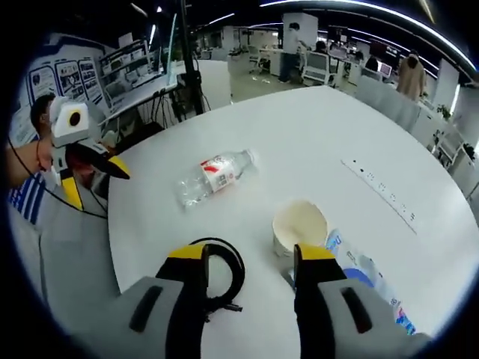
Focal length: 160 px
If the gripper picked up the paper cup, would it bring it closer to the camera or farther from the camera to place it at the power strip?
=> farther
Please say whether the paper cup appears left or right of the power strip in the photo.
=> left
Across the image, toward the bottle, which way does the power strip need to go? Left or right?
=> left
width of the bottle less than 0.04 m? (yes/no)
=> No
